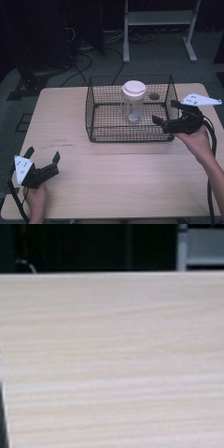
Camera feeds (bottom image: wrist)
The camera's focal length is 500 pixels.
Operator: What's the depth of the spot at (156, 321) in this frame?
Robot: 39.9 cm
Operator: Is the spot at (122, 312) nearer to the camera than the spot at (106, 362), or the other way round?
Robot: the spot at (106, 362)
Operator: Is it the case that the spot at (106, 412) is closer to the camera than the spot at (129, 332)?
Robot: yes
